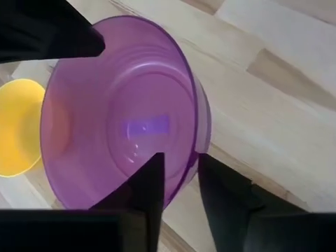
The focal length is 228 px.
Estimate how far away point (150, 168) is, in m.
0.086
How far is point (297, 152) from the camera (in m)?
0.215
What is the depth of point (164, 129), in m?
0.154
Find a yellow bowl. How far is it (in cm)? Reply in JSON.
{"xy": [7, 126], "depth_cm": 31.1}
